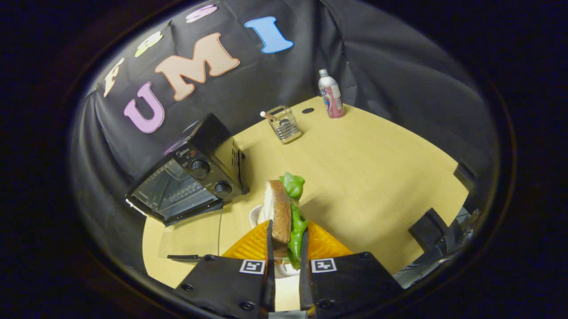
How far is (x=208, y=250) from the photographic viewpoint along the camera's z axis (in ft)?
0.787

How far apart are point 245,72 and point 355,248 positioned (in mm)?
822

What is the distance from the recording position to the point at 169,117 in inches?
21.29

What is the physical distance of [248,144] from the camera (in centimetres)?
54.2

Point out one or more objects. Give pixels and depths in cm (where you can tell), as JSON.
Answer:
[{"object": "slim bottle", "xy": [331, 94], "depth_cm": 39.4}, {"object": "pale wood-grain tabletop", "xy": [377, 168], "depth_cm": 26.8}, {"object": "wire-mesh holder", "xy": [284, 125]}, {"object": "boxy black toaster oven", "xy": [191, 177]}, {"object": "sandwich", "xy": [284, 212], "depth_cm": 11.6}, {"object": "white dish", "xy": [256, 215]}]

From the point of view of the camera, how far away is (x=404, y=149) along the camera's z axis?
0.894 ft

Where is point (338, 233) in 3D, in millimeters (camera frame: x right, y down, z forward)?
(84, 128, 202)

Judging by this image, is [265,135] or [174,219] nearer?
[174,219]

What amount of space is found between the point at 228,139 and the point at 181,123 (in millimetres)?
469

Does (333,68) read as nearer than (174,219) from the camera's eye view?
No

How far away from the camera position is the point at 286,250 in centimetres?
10.0

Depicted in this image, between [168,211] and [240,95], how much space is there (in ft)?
2.162

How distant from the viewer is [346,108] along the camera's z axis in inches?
20.41

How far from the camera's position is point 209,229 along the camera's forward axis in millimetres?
287

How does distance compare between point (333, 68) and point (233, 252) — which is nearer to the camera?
point (233, 252)

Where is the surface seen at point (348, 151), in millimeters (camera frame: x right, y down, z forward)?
(149, -38, 335)

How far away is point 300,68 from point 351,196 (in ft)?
2.414

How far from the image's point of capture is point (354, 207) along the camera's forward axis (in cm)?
22.7
